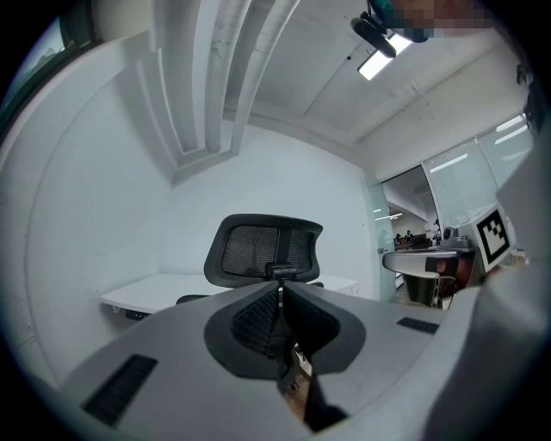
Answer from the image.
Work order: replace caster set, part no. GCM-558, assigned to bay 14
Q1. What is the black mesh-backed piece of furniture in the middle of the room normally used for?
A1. It is normally used for sitting on, usually at a desk.

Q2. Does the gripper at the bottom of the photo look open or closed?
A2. The gripper looks closed, or nearly so, with its black fingers close together.

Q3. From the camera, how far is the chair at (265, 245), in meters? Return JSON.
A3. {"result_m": 0.31}

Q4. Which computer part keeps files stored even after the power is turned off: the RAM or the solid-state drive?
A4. The solid-state drive

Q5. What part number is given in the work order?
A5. The part number given is GCM-558.

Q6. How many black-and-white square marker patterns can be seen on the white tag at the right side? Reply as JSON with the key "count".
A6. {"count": 1}

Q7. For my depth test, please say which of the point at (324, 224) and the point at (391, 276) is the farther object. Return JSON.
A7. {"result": "point at (391, 276)"}

